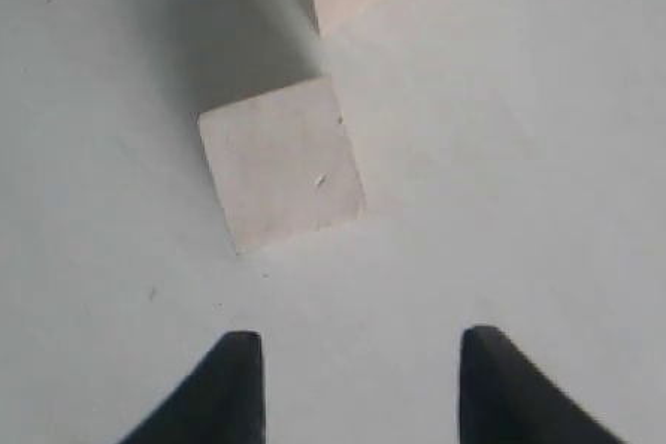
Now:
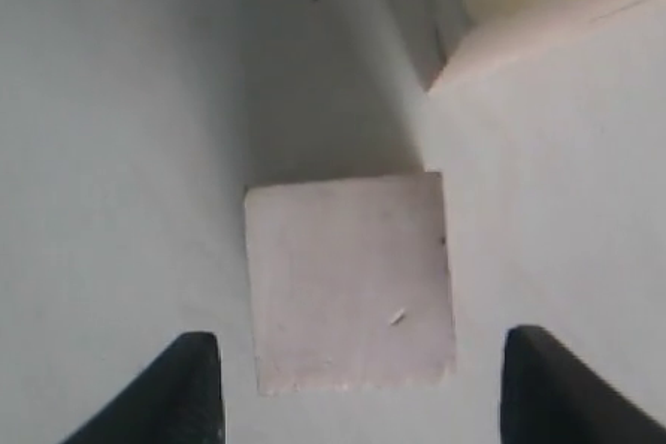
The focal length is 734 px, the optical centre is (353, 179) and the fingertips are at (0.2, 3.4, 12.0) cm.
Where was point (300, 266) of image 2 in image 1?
[245, 160]
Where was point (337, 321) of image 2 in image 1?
[278, 193]
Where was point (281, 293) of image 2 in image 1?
[236, 182]
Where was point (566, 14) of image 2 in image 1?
out of view
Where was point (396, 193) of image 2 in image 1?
[300, 95]
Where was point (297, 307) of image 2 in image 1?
[249, 188]
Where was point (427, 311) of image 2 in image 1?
[339, 171]
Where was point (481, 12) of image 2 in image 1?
out of view
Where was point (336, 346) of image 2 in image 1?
[281, 210]
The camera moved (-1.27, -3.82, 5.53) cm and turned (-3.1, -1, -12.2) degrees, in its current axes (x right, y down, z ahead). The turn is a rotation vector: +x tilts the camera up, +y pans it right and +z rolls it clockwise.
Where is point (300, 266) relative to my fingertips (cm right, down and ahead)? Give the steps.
Same point in image 1: (245, 160)
Lens distortion: small
With the camera's turn undone = (245, 160) rotated by (3.1, 1, 12.2) degrees = (268, 99)
Parallax in y = 99 - 266 = -167 px
Pixels from centre = 99 - 179 = -80 px
Depth = (focal length * move down - pixels from centre * move ahead) / parallax = (734 * (-3.82) - (-80) * 5.53) / (-167) = (-2803.88 - (-442.4)) / (-167) = -2361.48 / (-167) = 14.1 cm
Right of the camera = (x - centre x) * depth / focal length = (300 - 353) * 14.1 / 734 = -1.0 cm
Down from the camera = (y - centre y) * depth / focal length = (266 - 179) * 14.1 / 734 = 1.7 cm
Offset = (right, down, depth) - fingertips = (-1.0, 1.7, 14.1) - (0.2, 3.4, 12.0) = (-1.2, -1.7, 2.1) cm
Between the fingers? no
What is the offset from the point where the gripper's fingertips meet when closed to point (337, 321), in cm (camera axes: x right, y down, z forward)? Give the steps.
Same point in image 1: (278, 193)
Lens distortion: small
With the camera's turn undone = (278, 193) rotated by (3.1, 1, 12.2) degrees = (294, 139)
Parallax in y = 139 - 321 = -182 px
Pixels from centre = 139 - 179 = -40 px
Depth = (focal length * move down - pixels from centre * move ahead) / parallax = (734 * (-3.82) - (-40) * 5.53) / (-182) = (-2803.88 - (-221.2)) / (-182) = -2582.68 / (-182) = 14.2 cm
Right of the camera = (x - centre x) * depth / focal length = (337 - 353) * 14.2 / 734 = -0.3 cm
Down from the camera = (y - centre y) * depth / focal length = (321 - 179) * 14.2 / 734 = 2.7 cm
Offset = (right, down, depth) - fingertips = (-0.3, 2.7, 14.2) - (0.2, 3.4, 12.0) = (-0.5, -0.7, 2.2) cm
Between the fingers? no
